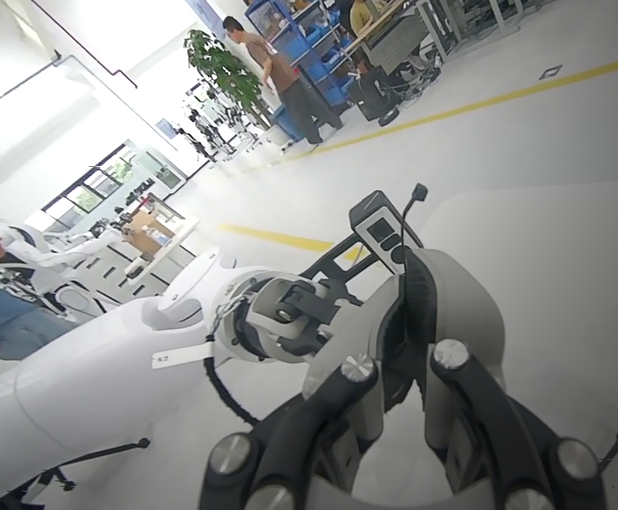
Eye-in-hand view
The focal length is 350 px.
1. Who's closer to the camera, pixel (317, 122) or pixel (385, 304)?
Pixel (385, 304).
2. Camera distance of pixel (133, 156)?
Approx. 6.79m.
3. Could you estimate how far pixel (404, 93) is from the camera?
Approx. 3.62m.
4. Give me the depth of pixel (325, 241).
Approx. 2.58m.
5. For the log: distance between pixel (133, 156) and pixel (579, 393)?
Approx. 7.39m.
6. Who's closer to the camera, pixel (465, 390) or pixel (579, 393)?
Pixel (465, 390).
